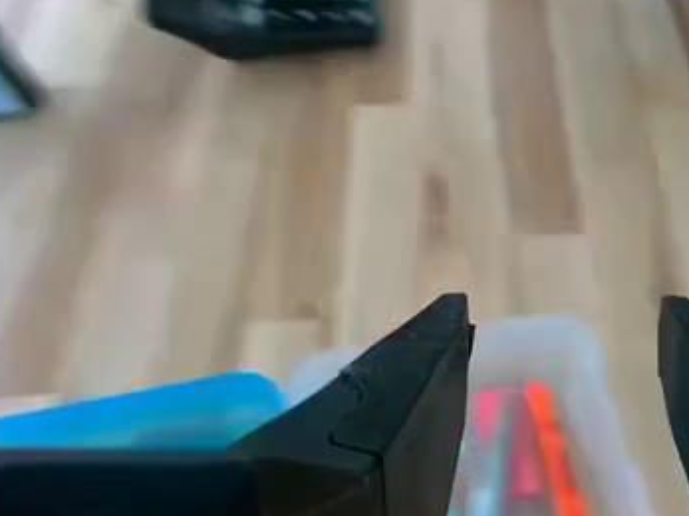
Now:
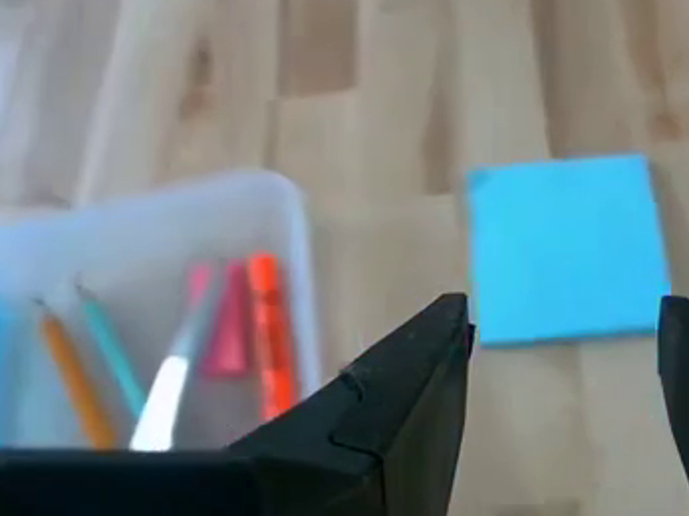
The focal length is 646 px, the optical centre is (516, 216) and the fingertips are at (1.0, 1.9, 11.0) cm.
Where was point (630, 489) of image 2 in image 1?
out of view
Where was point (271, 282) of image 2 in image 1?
[551, 412]
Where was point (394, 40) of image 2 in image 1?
[611, 193]
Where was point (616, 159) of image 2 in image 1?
out of view
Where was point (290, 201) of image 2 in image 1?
[585, 343]
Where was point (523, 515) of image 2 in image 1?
out of view
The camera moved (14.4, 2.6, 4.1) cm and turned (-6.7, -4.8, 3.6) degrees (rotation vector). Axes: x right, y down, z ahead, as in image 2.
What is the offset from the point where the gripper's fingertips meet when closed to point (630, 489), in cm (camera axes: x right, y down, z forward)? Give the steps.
In image 1: out of view, so can't triangulate
Estimated depth ~ 22.8 cm
Right of the camera = (x - centre x) * depth / focal length = (630 - 516) * 22.8 / 646 = 4.0 cm
Down from the camera = (y - centre y) * depth / focal length = (489 - 216) * 22.8 / 646 = 9.6 cm
Offset = (right, down, depth) - fingertips = (4.0, 9.6, 22.8) - (1.0, 1.9, 11.0) = (3.0, 7.7, 11.8) cm
If I closed now, would that point be between the fingertips? no
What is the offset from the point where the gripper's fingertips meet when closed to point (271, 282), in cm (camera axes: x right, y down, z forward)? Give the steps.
In image 1: (551, 412)
Lens distortion: small
Without the rotation = (551, 412) rotated by (6.7, 4.8, -3.6) degrees = (614, 329)
Shift in x = 614 - 271 = 343 px
Pixels from centre = 614 - 516 = 98 px
Depth = (focal length * move right - pixels from centre * move ahead) / shift = (646 * 14.4 - 98 * 4.1) / 343 = (9302.4 - 401.8) / 343 = 8900.6 / 343 = 25.9 cm
Right of the camera = (x - centre x) * depth / focal length = (271 - 516) * 25.9 / 646 = -9.8 cm
Down from the camera = (y - centre y) * depth / focal length = (282 - 216) * 25.9 / 646 = 2.6 cm
Offset = (right, down, depth) - fingertips = (-9.8, 2.6, 25.9) - (1.0, 1.9, 11.0) = (-10.8, 0.7, 14.9) cm
If I closed now, would that point be between the fingertips? no
